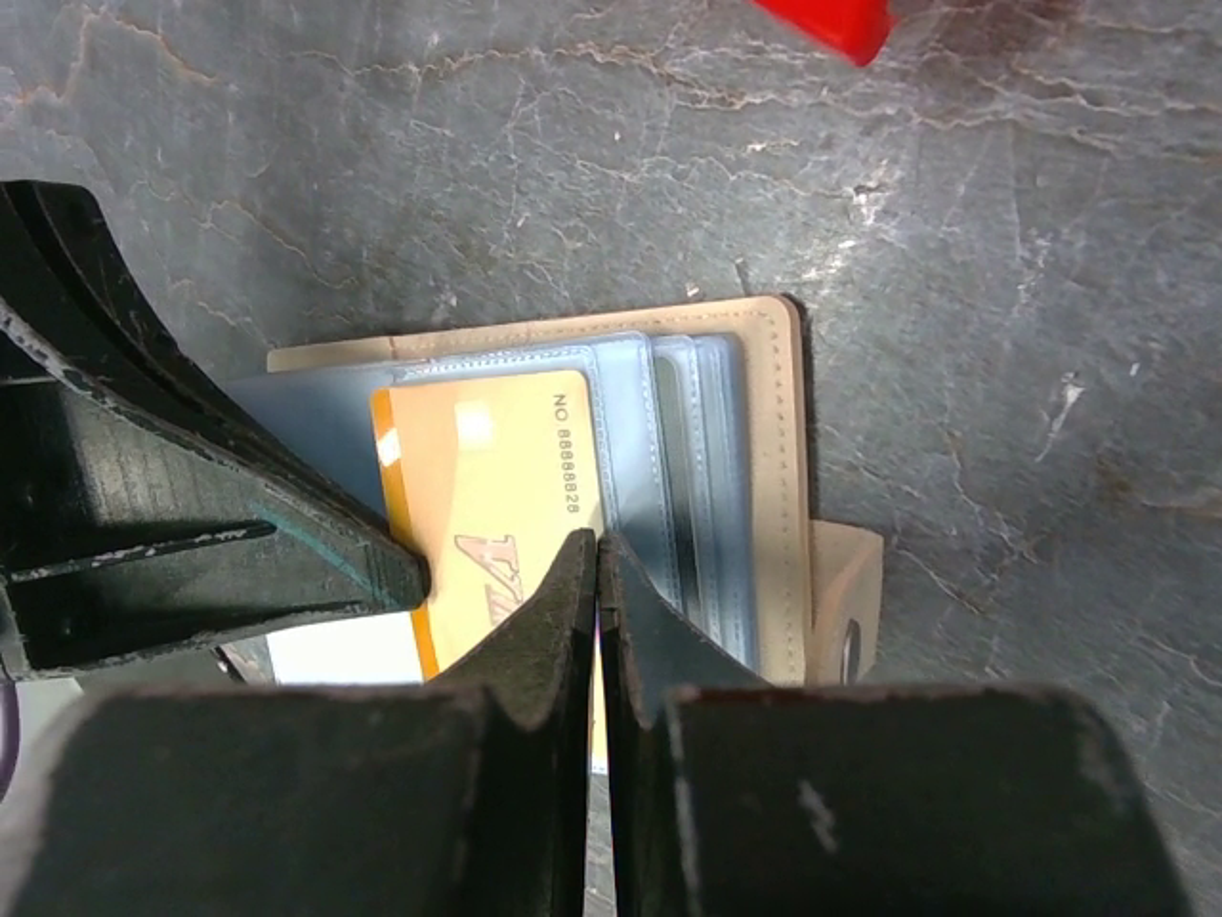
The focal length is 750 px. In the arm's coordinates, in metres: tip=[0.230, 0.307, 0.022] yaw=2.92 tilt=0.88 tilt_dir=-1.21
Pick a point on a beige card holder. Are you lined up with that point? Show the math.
Beige card holder: at (760, 323)
Going straight down, the gripper lands at: (633, 532)
Gap right in the picture ≈ 0.029 m
Gap up in the picture ≈ 0.043 m
Picture right, in the arm's axes = (cos(yaw), sin(yaw)) = (cos(2.92), sin(2.92)) = (-0.976, 0.220)
Picture up, in the arm's axes = (-sin(yaw), cos(yaw)) = (-0.220, -0.976)
Move = gap right · picture right + gap up · picture up = 0.029 · (-0.976, 0.220) + 0.043 · (-0.220, -0.976) = (-0.038, -0.036) m
New position = tip + move = (0.230, 0.307) + (-0.038, -0.036) = (0.192, 0.271) m
Distance to move = √((-0.038)² + (-0.036)²) = 0.052 m
Lined up (within 0.02 m)? 0.052 ≥ 0.02, so no
